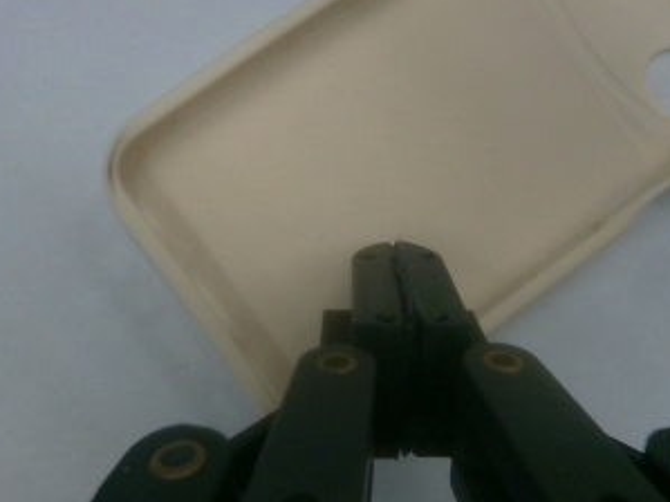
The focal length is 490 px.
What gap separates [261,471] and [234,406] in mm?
54

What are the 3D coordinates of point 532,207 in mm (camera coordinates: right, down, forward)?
(49, -11, 119)

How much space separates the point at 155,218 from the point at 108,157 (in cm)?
1.8

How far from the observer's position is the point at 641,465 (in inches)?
2.20

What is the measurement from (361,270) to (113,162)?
2.64 inches

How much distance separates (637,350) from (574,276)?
0.077ft

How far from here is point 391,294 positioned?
0.267ft

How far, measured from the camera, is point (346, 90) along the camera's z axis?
119mm

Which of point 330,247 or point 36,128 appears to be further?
point 36,128

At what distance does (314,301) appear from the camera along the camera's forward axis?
0.096 metres

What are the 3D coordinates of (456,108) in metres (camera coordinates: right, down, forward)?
(0.030, -0.035, 0.120)

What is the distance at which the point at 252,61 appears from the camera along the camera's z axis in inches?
4.62

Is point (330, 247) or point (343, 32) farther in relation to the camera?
point (343, 32)

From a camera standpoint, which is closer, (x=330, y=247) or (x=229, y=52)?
(x=330, y=247)

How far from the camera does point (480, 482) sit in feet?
0.214

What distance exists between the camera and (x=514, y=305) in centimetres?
10.7

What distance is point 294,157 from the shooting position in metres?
0.118

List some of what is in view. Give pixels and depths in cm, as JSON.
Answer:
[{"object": "case", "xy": [402, 140], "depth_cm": 10.7}]
